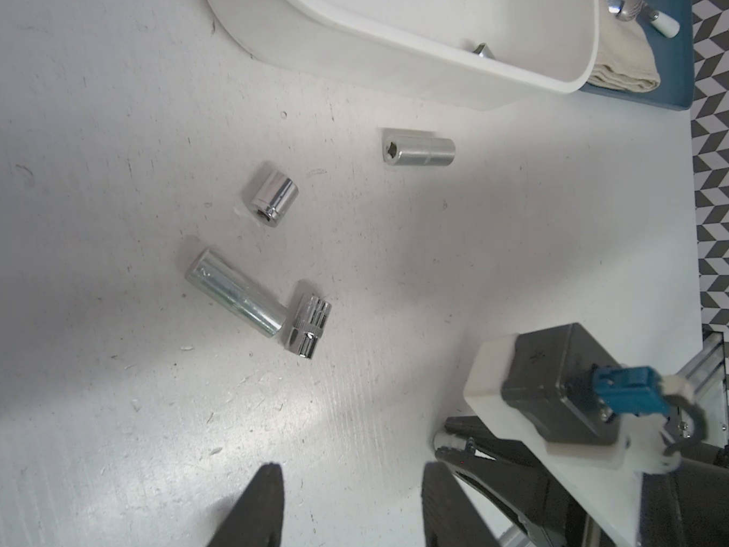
| TCP to the stubby chrome socket at (313, 307) along tool axis (inches) | 3.9 |
| sideways alignment to the stubby chrome socket at (313, 307) (inches; count right as positive) | -0.3 |
